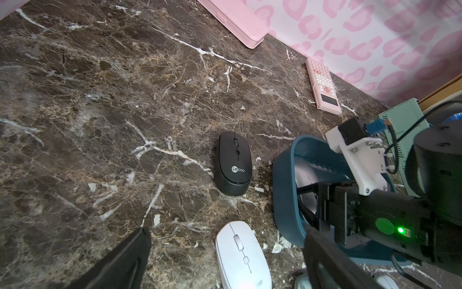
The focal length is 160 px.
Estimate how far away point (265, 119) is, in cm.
33.4
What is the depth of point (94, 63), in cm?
24.5
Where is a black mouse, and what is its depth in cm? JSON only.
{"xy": [233, 159], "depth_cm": 23.9}
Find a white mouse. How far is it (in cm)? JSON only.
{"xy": [244, 270], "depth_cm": 18.9}
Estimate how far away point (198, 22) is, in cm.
37.1
